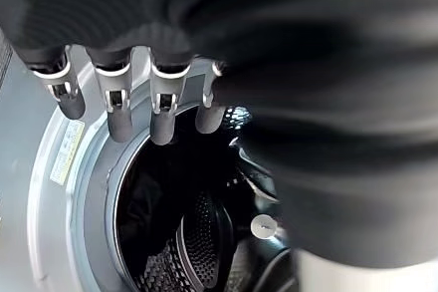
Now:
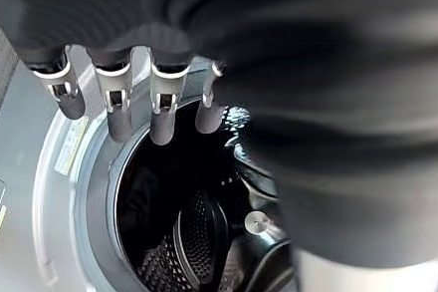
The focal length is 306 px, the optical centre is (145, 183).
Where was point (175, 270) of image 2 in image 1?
[178, 274]
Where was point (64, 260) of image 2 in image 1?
[61, 276]
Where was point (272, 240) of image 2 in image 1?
[280, 244]
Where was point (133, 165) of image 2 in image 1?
[134, 171]
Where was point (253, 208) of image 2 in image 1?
[259, 211]
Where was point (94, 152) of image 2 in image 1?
[91, 162]
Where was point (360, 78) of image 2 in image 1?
on the gripper
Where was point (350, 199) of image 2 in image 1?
on the gripper
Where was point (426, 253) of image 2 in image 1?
on the gripper
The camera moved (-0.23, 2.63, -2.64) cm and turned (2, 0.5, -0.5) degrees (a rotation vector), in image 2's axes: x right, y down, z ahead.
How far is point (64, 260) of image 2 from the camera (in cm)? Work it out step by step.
Same point in image 1: (61, 276)
Lens distortion: small
Corrected for the turn = (61, 276) rotated by (-2, -0.5, 0.5) degrees = (56, 287)
Disparity in y = 287 - 260 = 27 px
Pixels from centre = 287 - 183 = 104 px
Depth = (focal length * move down - pixels from centre * move ahead) / disparity = (306 * 2.63 - 104 * (-2.64)) / 27 = (804.78 - (-274.56)) / 27 = 1079.34 / 27 = 40.0 cm
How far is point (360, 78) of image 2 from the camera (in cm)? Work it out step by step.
Same point in image 1: it moves with the camera, so can't triangulate
Estimated depth: about 4.4 cm
